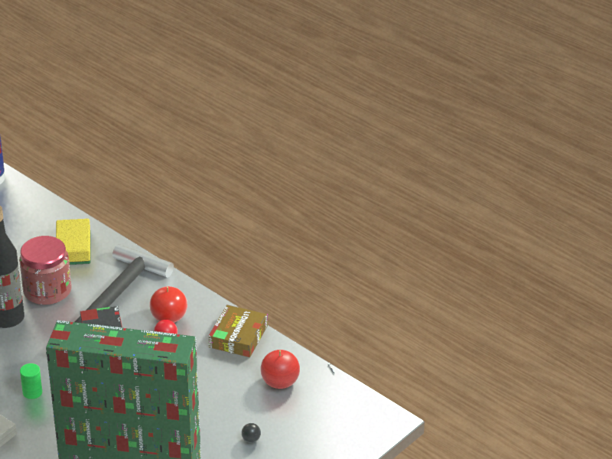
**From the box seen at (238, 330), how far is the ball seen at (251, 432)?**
~0.24m

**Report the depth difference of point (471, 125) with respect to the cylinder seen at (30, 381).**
~1.85m

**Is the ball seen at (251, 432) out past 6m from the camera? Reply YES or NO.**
NO

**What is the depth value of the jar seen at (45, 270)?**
~3.06m

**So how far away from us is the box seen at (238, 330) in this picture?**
~3.02m

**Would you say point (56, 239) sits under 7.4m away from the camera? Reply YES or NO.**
YES

